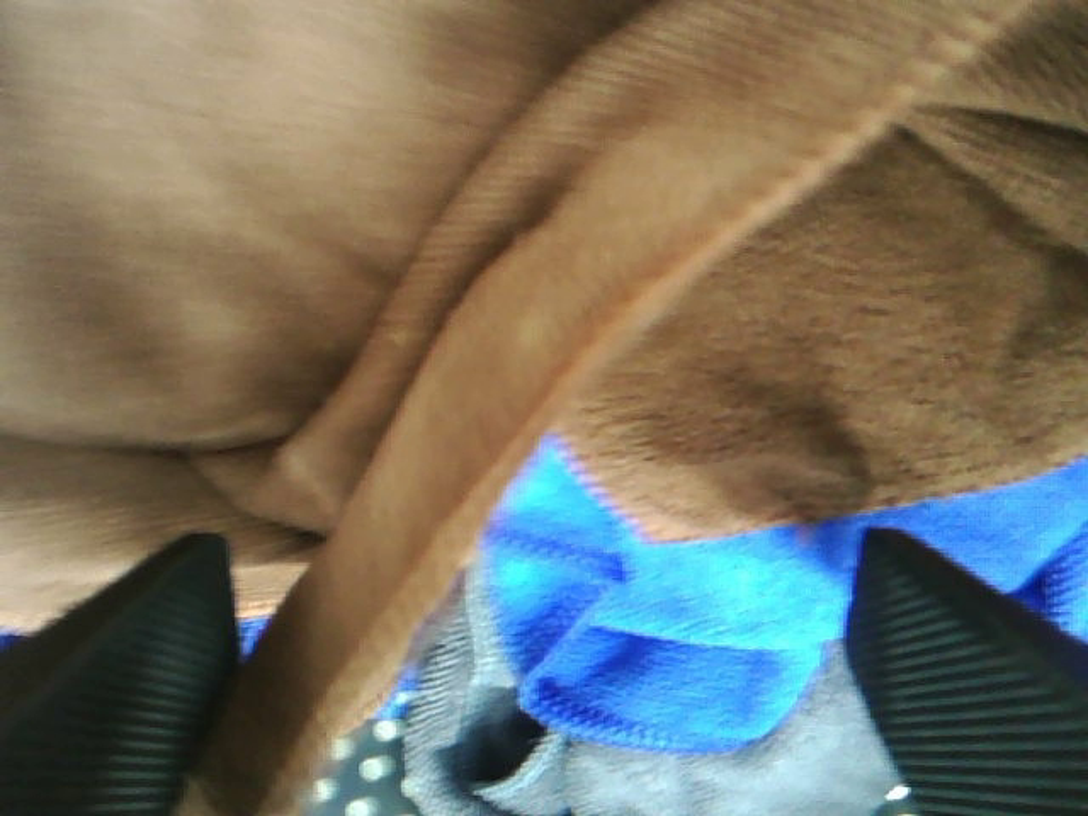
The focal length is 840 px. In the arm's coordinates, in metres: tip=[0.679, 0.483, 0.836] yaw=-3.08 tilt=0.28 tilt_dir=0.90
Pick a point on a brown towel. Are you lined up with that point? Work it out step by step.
Brown towel: at (512, 223)
Where the gripper would land: (565, 487)
Error right in the picture ~ -0.008 m
Error up in the picture ~ 0.050 m
Picture right, in the arm's axes = (cos(yaw), sin(yaw)) = (cos(-3.08), sin(-3.08)) = (-0.998, -0.062)
Picture up, in the arm's axes = (-sin(yaw), cos(yaw)) = (0.062, -0.998)
Move = error right * picture right + error up * picture up = -0.008 * (-0.998, -0.062) + 0.050 * (0.062, -0.998) = (0.011, -0.049) m
New position = tip + move = (0.679, 0.483) + (0.011, -0.049) = (0.690, 0.434) m
Distance to move = sqrt(0.011**2 + (-0.049)**2) = 0.050 m
Lined up (within 0.02 m)? 0.050 >= 0.02, so no
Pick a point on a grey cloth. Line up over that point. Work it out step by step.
Grey cloth: at (495, 748)
Where the gripper would land: (565, 487)
Error right in the picture ~ -0.013 m
Error up in the picture ~ -0.077 m
Picture right, in the arm's axes = (cos(yaw), sin(yaw)) = (cos(-3.08), sin(-3.08)) = (-0.998, -0.062)
Picture up, in the arm's axes = (-sin(yaw), cos(yaw)) = (0.062, -0.998)
Move = error right * picture right + error up * picture up = -0.013 * (-0.998, -0.062) + (-0.077) * (0.062, -0.998) = (0.008, 0.078) m
New position = tip + move = (0.679, 0.483) + (0.008, 0.078) = (0.687, 0.561) m
Distance to move = sqrt(0.008**2 + 0.078**2) = 0.078 m
Already lined up (within 0.02 m)? 0.078 >= 0.02, so no
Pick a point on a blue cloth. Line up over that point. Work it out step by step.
Blue cloth: at (680, 631)
Where the gripper would land: (565, 487)
Error right in the picture ~ 0.022 m
Error up in the picture ~ -0.030 m
Picture right, in the arm's axes = (cos(yaw), sin(yaw)) = (cos(-3.08), sin(-3.08)) = (-0.998, -0.062)
Picture up, in the arm's axes = (-sin(yaw), cos(yaw)) = (0.062, -0.998)
Move = error right * picture right + error up * picture up = 0.022 * (-0.998, -0.062) + (-0.030) * (0.062, -0.998) = (-0.024, 0.029) m
New position = tip + move = (0.679, 0.483) + (-0.024, 0.029) = (0.655, 0.512) m
Distance to move = sqrt((-0.024)**2 + 0.029**2) = 0.038 m
Already lined up (within 0.02 m)? 0.038 >= 0.02, so no
